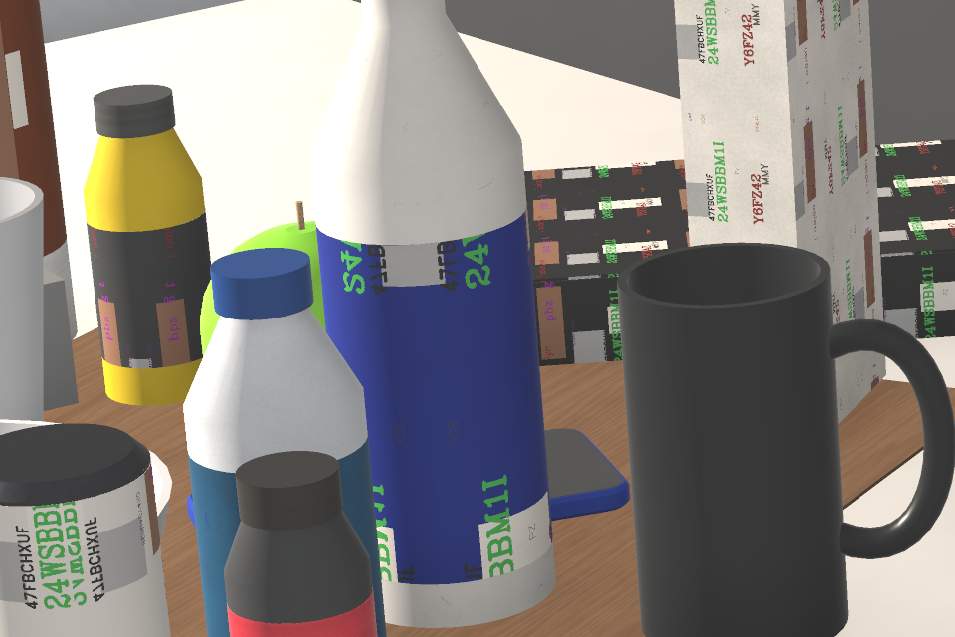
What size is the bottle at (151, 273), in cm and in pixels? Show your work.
Actual size ≈ 12.2 cm
Edge pixels: (131, 84), (166, 404)
Size in the image = √((166 − 131)² + (404 − 84)²) = 322 px
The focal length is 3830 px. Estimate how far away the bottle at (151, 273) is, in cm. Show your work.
Distance from the camera = focal length × actual size / size in the image = 3830 × 12.2 / 322 = 145.1 cm
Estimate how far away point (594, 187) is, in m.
1.571
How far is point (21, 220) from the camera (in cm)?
135.1
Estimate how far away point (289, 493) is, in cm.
108.5
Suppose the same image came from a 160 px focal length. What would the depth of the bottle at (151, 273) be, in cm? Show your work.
Distance from the camera = focal length × actual size / size in the image = 160 × 12.2 / 322 = 6.1 cm
